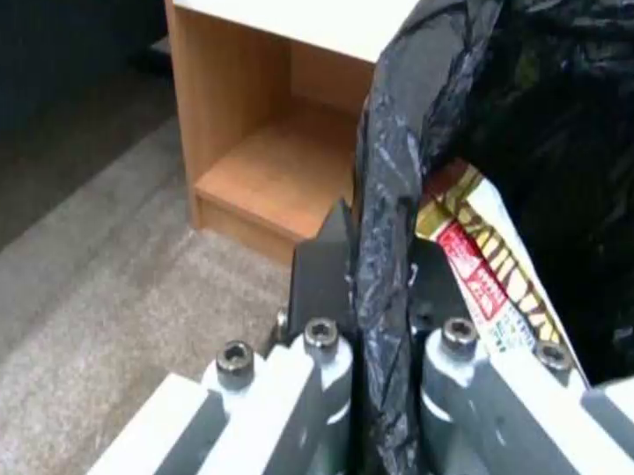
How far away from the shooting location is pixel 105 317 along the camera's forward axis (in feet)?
1.909

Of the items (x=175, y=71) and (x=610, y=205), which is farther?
(x=175, y=71)

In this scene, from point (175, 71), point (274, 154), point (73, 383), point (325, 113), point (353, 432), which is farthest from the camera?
point (325, 113)

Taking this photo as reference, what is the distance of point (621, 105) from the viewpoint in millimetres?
169

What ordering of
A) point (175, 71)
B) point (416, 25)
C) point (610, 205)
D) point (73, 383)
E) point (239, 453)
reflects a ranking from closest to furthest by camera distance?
point (239, 453) < point (416, 25) < point (610, 205) < point (73, 383) < point (175, 71)

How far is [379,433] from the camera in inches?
3.54

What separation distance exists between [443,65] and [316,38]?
0.369 metres

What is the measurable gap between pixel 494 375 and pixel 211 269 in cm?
60.1

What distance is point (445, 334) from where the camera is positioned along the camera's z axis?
9.2cm

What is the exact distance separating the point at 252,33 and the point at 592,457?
702 mm

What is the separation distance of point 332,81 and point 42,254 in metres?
0.538

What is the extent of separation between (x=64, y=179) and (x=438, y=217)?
2.591 feet

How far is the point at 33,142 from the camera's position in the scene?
841 millimetres

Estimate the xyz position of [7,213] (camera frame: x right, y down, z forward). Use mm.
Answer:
(-511, -30, 707)

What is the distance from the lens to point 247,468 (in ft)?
0.216

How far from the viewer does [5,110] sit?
509 millimetres

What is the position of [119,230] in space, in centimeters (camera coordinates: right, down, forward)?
(-31.9, -0.9, 69.4)

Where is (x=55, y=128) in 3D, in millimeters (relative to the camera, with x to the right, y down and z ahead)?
(-535, -167, 877)

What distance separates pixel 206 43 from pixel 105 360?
0.345m

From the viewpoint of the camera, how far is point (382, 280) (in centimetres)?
9.8

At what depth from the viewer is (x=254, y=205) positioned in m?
0.636

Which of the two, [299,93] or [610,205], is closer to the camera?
[610,205]

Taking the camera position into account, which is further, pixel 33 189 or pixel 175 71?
pixel 33 189
